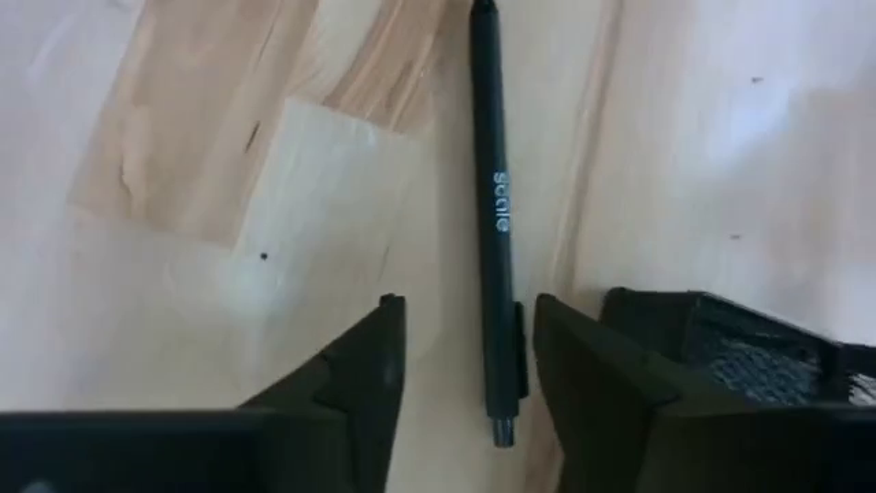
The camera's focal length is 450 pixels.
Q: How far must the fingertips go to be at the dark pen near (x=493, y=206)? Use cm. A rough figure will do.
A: roughly 4 cm
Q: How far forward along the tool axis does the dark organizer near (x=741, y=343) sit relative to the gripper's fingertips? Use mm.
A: roughly 15 mm
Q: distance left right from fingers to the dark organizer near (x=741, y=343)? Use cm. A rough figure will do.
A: 8 cm right
